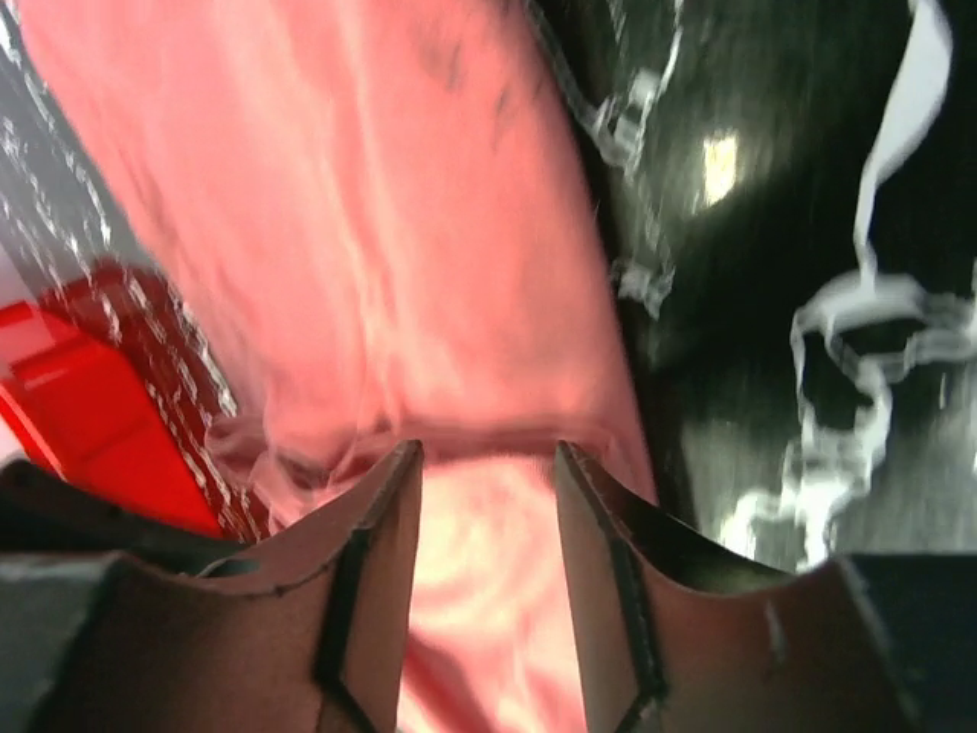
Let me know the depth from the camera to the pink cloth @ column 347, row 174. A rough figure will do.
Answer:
About 0.16 metres
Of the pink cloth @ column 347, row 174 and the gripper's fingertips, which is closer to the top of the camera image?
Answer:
The pink cloth @ column 347, row 174
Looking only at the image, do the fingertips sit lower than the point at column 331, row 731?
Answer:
No
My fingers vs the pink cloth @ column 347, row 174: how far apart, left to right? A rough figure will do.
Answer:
Left: 0.04 metres
